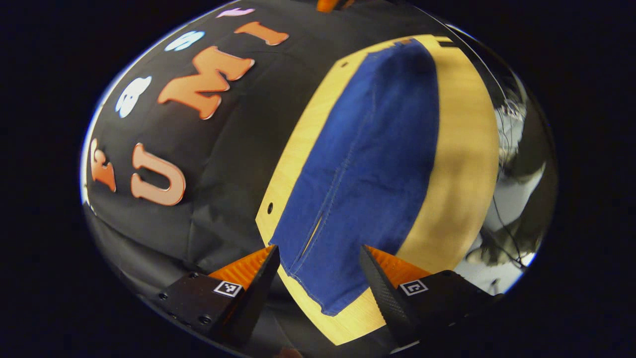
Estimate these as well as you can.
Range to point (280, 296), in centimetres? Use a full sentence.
Along the camera's viewing axis, point (280, 296) is 61.0 centimetres out.
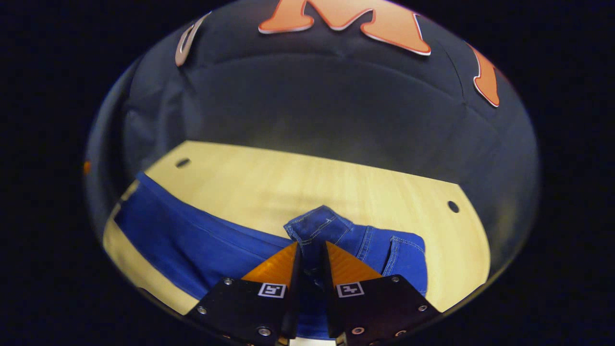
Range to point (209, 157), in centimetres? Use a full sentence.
Along the camera's viewing axis, point (209, 157) is 40.1 centimetres out.
